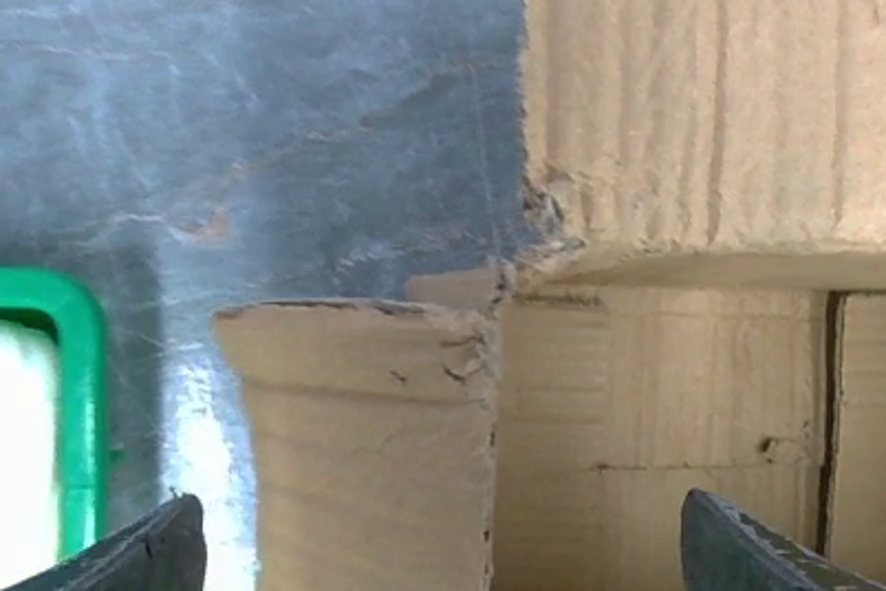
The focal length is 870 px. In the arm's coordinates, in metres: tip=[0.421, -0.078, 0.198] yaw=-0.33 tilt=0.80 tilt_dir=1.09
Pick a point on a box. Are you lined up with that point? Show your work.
Box: at (854, 316)
Where the gripper would land, going straight down: (435, 509)
Offset right in the image ≈ 0.188 m
Offset up in the image ≈ 0.037 m
Image right, in the arm's axes = (cos(yaw), sin(yaw)) = (cos(-0.33), sin(-0.33)) = (0.946, -0.324)
Image up, in the arm's axes = (-sin(yaw), cos(yaw)) = (0.324, 0.946)
Move = offset right × image right + offset up × image up = 0.188 × (0.946, -0.324) + 0.037 × (0.324, 0.946) = (0.190, -0.026) m
Goal = tip + move = (0.421, -0.078) + (0.190, -0.026) = (0.611, -0.104) m
Distance to move = √(0.190² + (-0.026)²) = 0.192 m
Lined up (within 0.02 m)? 0.192 ≥ 0.02, so no
